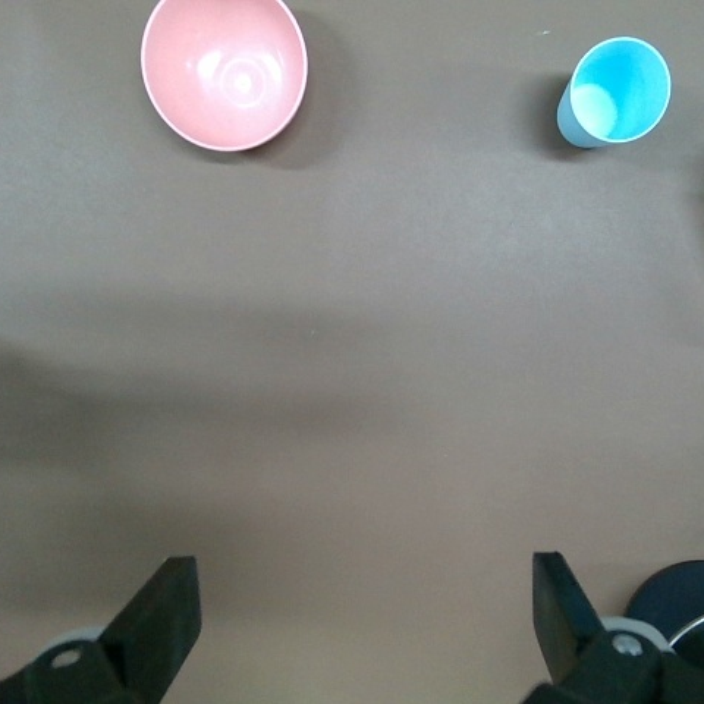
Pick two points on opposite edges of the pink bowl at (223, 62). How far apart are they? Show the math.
Actual size ≈ 13.1 cm
Edges: (143, 75), (305, 75)
Size in pixels = 305 − 143 = 162 px
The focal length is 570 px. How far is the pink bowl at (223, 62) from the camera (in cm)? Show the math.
Distance = focal length × actual size ÷ size in pixels = 570 × 13.1 ÷ 162 = 46.1 cm
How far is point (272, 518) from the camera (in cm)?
58.4
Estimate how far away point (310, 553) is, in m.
0.591
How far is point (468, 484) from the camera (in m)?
0.576
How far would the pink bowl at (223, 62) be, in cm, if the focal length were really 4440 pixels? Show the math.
Distance = focal length × actual size ÷ size in pixels = 4440 × 13.1 ÷ 162 = 359.0 cm
